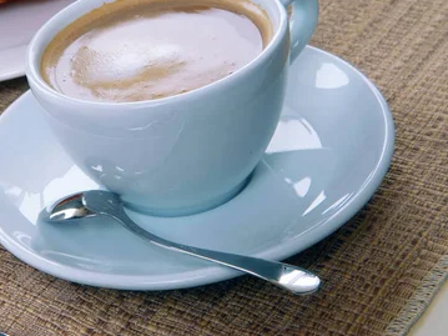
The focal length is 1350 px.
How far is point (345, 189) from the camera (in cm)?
45.0
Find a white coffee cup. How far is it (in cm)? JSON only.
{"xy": [186, 123], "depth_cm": 43.5}
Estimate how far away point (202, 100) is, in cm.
43.1
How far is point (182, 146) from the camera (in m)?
0.44
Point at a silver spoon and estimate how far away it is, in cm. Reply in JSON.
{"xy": [230, 260], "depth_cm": 42.7}
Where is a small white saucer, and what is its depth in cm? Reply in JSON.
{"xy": [250, 224], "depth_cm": 45.5}
